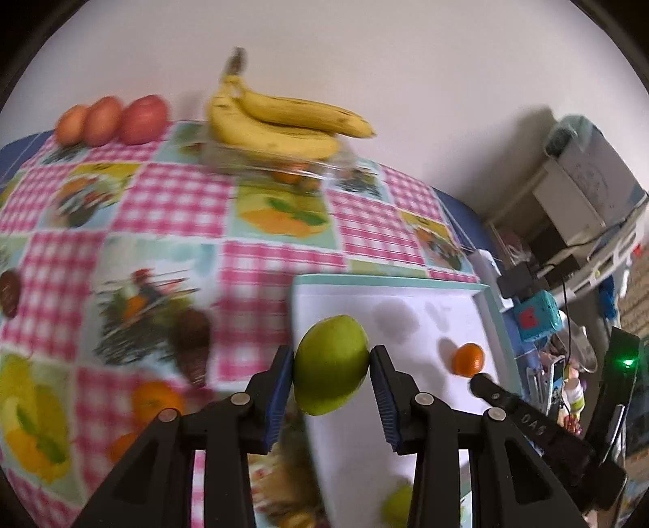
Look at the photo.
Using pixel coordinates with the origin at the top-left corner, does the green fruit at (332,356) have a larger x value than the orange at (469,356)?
no
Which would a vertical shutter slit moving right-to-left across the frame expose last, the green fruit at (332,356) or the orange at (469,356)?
the green fruit
